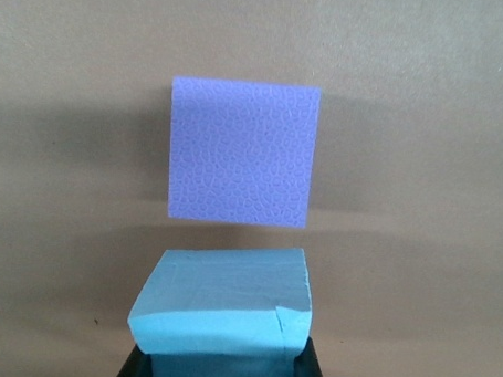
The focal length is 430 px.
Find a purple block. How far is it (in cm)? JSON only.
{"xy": [243, 150], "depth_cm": 17.2}
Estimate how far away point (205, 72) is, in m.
0.224
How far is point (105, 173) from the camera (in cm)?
24.0
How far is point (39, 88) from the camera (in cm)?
22.8
